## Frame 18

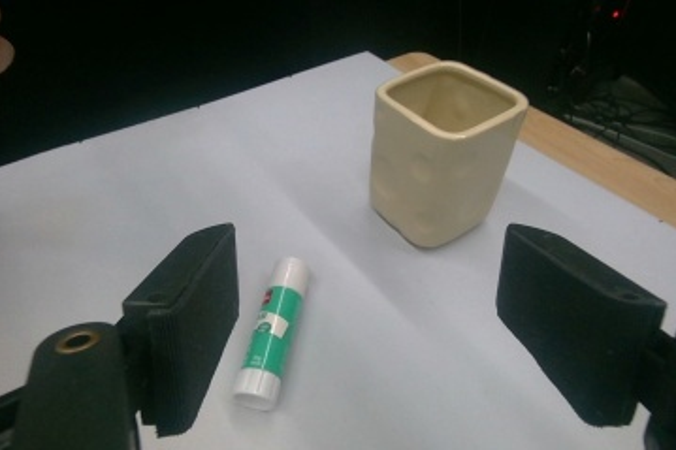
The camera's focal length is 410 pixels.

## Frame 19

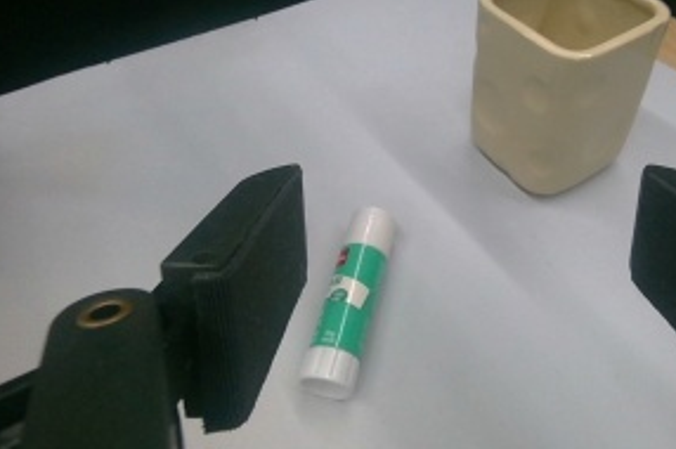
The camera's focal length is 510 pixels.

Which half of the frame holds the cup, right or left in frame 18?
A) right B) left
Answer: A)
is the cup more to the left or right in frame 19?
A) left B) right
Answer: B)
